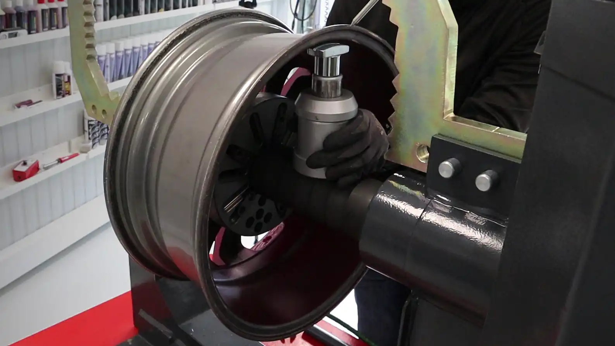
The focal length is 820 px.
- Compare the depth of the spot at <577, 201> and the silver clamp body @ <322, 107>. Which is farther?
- The silver clamp body @ <322, 107>.
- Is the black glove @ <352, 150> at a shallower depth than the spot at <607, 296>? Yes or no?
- No.
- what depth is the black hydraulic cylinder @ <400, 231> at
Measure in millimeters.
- 1111 mm.
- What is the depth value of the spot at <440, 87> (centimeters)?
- 108.4 cm.
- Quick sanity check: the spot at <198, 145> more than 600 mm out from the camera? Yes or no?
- Yes.
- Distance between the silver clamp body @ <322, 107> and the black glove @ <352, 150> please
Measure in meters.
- 0.078 m.
